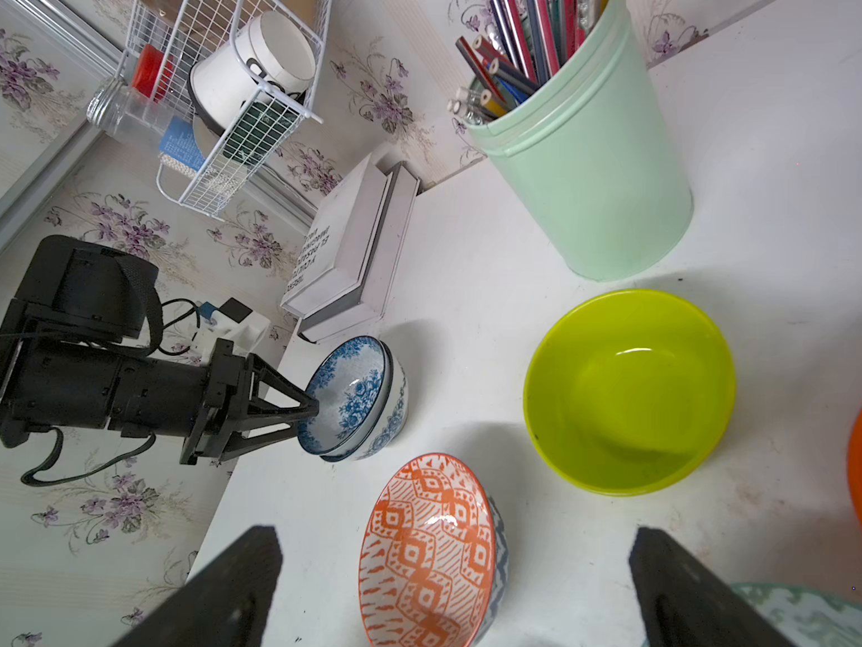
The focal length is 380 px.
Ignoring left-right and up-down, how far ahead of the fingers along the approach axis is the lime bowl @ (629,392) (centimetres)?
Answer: about 13.6 cm
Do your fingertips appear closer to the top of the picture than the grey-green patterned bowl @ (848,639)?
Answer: yes
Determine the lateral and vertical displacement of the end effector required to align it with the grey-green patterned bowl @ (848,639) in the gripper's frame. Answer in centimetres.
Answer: right: 13.4 cm, down: 5.4 cm
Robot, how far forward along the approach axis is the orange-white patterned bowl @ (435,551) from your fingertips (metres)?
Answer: about 0.120 m
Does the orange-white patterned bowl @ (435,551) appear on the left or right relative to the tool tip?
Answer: left
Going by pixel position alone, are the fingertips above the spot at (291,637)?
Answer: yes
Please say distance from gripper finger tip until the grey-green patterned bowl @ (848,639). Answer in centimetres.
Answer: about 14.5 cm
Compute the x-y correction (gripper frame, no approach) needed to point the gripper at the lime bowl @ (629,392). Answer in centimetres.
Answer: right: 11.4 cm, down: 5.0 cm
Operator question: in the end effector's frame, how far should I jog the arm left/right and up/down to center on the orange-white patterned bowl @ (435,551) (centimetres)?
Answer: left: 1.0 cm, down: 17.1 cm
